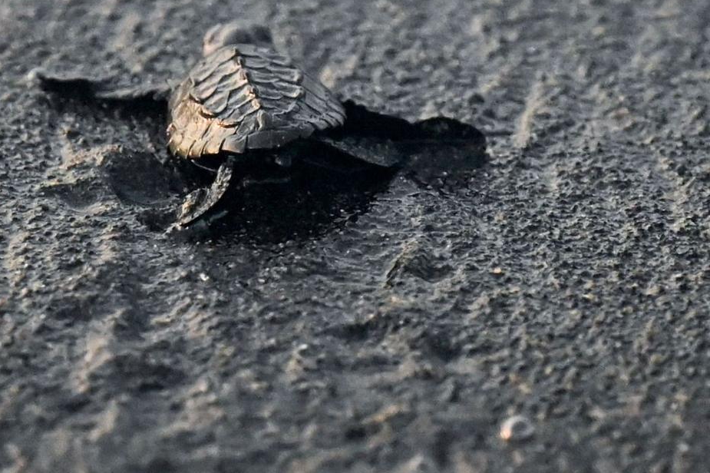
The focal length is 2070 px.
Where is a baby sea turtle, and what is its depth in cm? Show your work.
Position in the image: (262, 117)
Edge pixels: (31, 76), (483, 142)
Apparent span = √((483 − 31)² + (142 − 76)²) = 457 px
Real span ≈ 8.6 cm
Depth = focal length × real span / apparent span = 2070 × 8.6 / 457 = 39.0 cm
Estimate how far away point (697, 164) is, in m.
0.40
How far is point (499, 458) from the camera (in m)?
0.34
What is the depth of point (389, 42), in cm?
42.5
